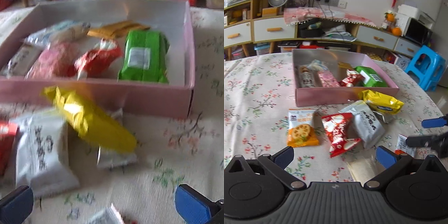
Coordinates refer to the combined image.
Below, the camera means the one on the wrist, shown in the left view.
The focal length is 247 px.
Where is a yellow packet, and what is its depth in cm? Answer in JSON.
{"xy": [91, 121], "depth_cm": 17.5}
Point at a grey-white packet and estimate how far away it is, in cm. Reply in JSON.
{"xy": [47, 155], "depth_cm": 21.1}
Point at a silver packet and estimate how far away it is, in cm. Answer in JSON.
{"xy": [116, 158], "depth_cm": 21.5}
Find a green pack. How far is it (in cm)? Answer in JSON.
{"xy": [144, 56], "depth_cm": 24.2}
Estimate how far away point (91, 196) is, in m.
0.21
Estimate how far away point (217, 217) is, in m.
0.08
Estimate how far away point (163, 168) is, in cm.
21.3
